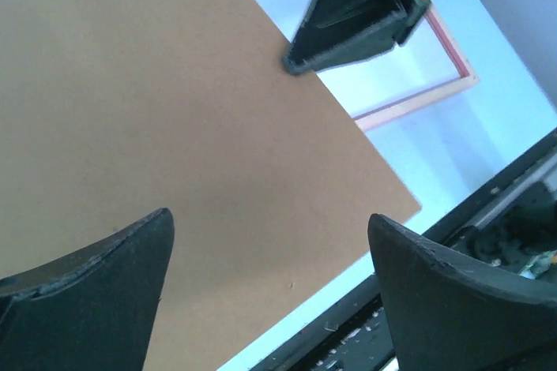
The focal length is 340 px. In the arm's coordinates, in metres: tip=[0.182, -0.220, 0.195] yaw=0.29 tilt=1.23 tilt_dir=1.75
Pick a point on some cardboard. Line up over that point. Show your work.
Cardboard: pixel (125, 110)
Going straight down, the gripper lands at: (244, 241)
Gap right in the picture ≈ -0.074 m
Gap up in the picture ≈ 0.080 m
Picture right, in the arm's axes = (cos(yaw), sin(yaw)) = (cos(0.29), sin(0.29)) = (0.958, 0.286)
Picture up, in the arm's axes = (-sin(yaw), cos(yaw)) = (-0.286, 0.958)
Move = gap right × picture right + gap up × picture up = -0.074 × (0.958, 0.286) + 0.080 × (-0.286, 0.958) = (-0.094, 0.055) m
Goal = tip + move = (0.182, -0.220) + (-0.094, 0.055) = (0.088, -0.165) m
Length of the move = √((-0.094)² + 0.055²) = 0.109 m
Lined up before moving (within 0.02 m)? 0.109 ≥ 0.02, so no
